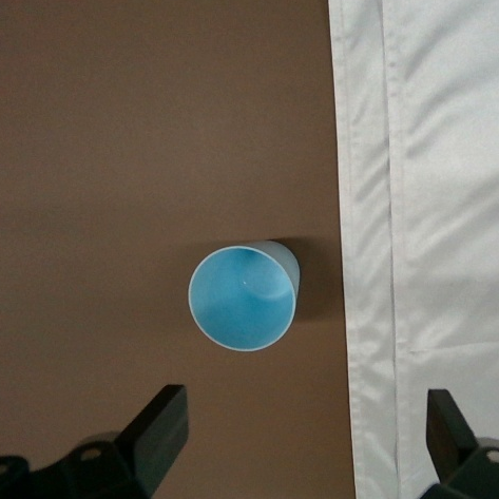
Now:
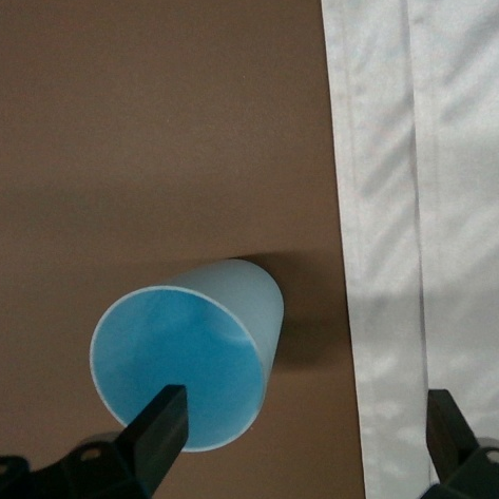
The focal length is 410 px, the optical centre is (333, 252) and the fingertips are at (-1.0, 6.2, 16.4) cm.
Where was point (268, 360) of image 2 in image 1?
[294, 304]
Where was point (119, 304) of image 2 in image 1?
[208, 259]
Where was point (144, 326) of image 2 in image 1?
[222, 274]
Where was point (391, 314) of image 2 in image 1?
[372, 281]
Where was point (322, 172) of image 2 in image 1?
[329, 184]
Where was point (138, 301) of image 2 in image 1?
[220, 256]
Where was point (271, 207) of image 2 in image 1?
[295, 206]
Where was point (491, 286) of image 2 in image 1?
[437, 264]
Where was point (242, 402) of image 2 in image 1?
[277, 324]
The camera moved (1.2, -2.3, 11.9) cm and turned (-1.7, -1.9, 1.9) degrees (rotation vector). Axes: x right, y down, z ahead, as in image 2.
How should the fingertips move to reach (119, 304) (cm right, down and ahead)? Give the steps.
Match in image 1: (208, 259)
Lens distortion: small
Corrected for the turn = (208, 259) rotated by (1.7, 1.9, -1.9) degrees = (223, 251)
Shift in x = 223 - 119 = 104 px
Pixels from centre = 223 - 333 = -110 px
Depth = (focal length * move right - pixels from centre * move ahead) / shift = (410 * 1.2 - (-110) * 11.9) / 104 = (492 - (-1309)) / 104 = 1801 / 104 = 17.3 cm
Right of the camera = (x - centre x) * depth / focal length = (119 - 333) * 17.3 / 410 = -9.0 cm
Down from the camera = (y - centre y) * depth / focal length = (304 - 252) * 17.3 / 410 = 2.2 cm
From the fingertips = (right, down, depth) - fingertips = (-9.0, 2.2, 17.3) - (-1.0, 6.2, 16.4) = (-8.0, -4.0, 0.9) cm
Is that point where the fingertips would close? no
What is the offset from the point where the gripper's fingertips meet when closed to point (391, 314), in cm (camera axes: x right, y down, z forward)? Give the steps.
Match in image 1: (372, 281)
Lens distortion: small
Corrected for the turn = (372, 281) rotated by (1.7, 1.9, -1.9) degrees = (386, 267)
Shift in y = 267 - 314 = -47 px
Pixels from centre = 267 - 252 = 15 px
Depth = (focal length * move down - pixels from centre * move ahead) / shift = (410 * (-2.3) - 15 * 11.9) / (-47) = (-943 - 178.5) / (-47) = -1121.5 / (-47) = 23.9 cm
Right of the camera = (x - centre x) * depth / focal length = (391 - 333) * 23.9 / 410 = 3.4 cm
Down from the camera = (y - centre y) * depth / focal length = (314 - 252) * 23.9 / 410 = 3.6 cm
From the fingertips = (right, down, depth) - fingertips = (3.4, 3.6, 23.9) - (-1.0, 6.2, 16.4) = (4.4, -2.6, 7.5) cm
Is that point where the fingertips would close? no
